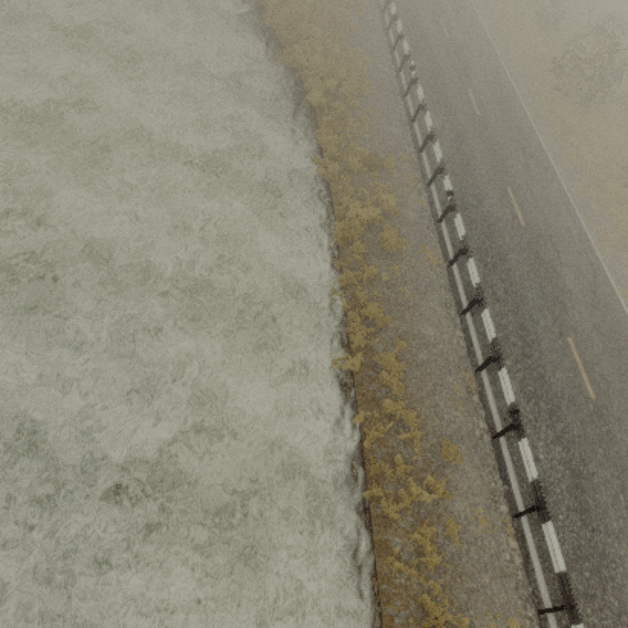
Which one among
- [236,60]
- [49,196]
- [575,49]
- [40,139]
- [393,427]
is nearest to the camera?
[393,427]

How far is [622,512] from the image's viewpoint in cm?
1160

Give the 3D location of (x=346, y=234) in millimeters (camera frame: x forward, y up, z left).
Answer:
(15277, 2410, -1052)

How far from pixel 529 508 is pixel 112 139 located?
50.8 ft

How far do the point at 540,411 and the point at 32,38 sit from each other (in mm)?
19821

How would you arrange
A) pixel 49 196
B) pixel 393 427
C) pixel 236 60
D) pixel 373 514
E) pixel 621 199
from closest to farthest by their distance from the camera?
pixel 373 514 → pixel 393 427 → pixel 49 196 → pixel 236 60 → pixel 621 199

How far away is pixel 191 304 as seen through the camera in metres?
12.9

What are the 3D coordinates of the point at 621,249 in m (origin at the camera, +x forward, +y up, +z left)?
(19.96, 2.71, -13.14)

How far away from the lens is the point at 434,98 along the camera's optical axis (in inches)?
882

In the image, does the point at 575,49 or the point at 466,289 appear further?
the point at 575,49

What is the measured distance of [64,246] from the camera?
42.4 ft

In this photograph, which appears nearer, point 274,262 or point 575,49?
point 274,262

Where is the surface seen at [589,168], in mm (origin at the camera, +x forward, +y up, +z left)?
(23605, 7157, -13702)

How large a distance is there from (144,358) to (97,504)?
3371mm

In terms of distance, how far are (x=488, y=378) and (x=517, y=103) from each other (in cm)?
1839

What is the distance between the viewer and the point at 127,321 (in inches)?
477

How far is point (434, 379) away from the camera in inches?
507

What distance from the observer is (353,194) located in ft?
54.9

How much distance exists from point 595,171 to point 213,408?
2198 centimetres

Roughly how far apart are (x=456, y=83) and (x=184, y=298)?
1857 cm

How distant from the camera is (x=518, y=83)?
2745 cm

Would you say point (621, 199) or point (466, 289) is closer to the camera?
point (466, 289)

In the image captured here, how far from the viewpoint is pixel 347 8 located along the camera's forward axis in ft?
84.3
